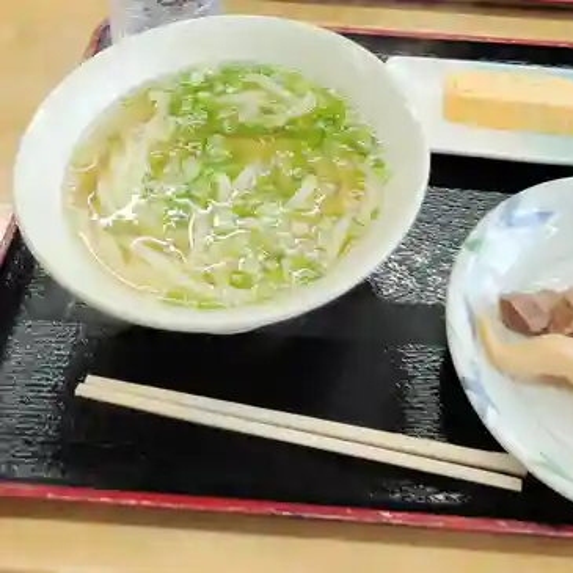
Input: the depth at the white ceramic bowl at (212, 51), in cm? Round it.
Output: About 71 centimeters
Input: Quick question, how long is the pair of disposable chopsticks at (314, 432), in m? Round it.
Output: About 0.19 meters
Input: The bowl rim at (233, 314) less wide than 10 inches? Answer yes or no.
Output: Yes
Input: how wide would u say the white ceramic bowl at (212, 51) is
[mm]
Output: About 186 millimeters
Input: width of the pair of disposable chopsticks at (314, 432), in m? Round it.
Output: About 0.01 meters
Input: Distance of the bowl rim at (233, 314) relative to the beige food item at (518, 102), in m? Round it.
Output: About 0.22 meters
